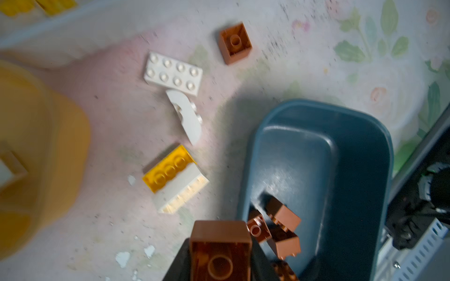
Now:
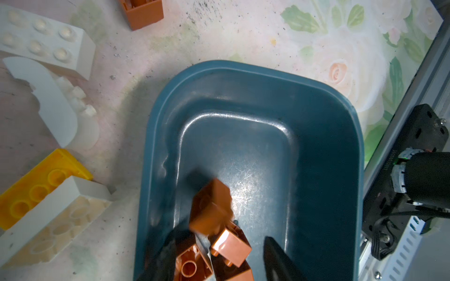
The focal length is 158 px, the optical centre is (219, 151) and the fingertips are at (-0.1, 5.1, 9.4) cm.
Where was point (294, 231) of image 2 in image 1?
[328, 218]
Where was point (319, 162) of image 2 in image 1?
[355, 168]
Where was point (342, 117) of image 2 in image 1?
[378, 137]
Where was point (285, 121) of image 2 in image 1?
[329, 133]
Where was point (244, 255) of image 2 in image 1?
[295, 224]
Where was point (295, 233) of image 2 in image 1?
[329, 220]
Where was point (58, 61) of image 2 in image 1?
[188, 90]
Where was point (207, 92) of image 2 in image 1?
[280, 114]
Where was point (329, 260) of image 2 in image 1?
[356, 239]
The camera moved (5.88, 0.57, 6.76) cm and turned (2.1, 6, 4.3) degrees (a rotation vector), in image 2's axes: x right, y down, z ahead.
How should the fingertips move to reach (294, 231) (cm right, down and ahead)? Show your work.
Same point in image 1: (328, 218)
Lens distortion: small
With the camera's turn undone = (328, 218) rotated by (-2.1, -6, -4.3) degrees = (311, 213)
Shift in y = 213 - 231 = -18 px
Pixels from centre = 213 - 151 = 62 px
Depth = (focal length * move down - pixels from centre * move ahead) / shift = (158 * 0.57 - 62 * 6.76) / (-18) = (90.06 - 419.12) / (-18) = -329.06 / (-18) = 18.3 cm
Right of the camera: about 8.6 cm
Down from the camera: about 8.6 cm
From the fingertips = (right, down, depth) - fingertips = (8.6, 8.6, 18.3) - (-0.1, 5.1, 9.4) = (8.7, 3.5, 8.9) cm
Between the fingers? no
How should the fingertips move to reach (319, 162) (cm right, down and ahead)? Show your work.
Same point in image 1: (355, 168)
Lens distortion: small
With the camera's turn undone = (355, 168) rotated by (-2.1, -6, -4.3) degrees = (330, 163)
Shift in x = 330 - 319 = 11 px
Pixels from centre = 330 - 219 = 111 px
Depth = (focal length * move right - pixels from centre * move ahead) / shift = (158 * 5.88 - 111 * 6.76) / 11 = (929.04 - 750.36) / 11 = 178.68 / 11 = 16.2 cm
Right of the camera = (x - centre x) * depth / focal length = (319 - 219) * 16.2 / 158 = 10.3 cm
Down from the camera = (y - centre y) * depth / focal length = (162 - 151) * 16.2 / 158 = 1.1 cm
From the fingertips = (right, down, depth) - fingertips = (10.3, 1.1, 16.2) - (-0.1, 5.1, 9.4) = (10.4, -4.0, 6.8) cm
Between the fingers? no
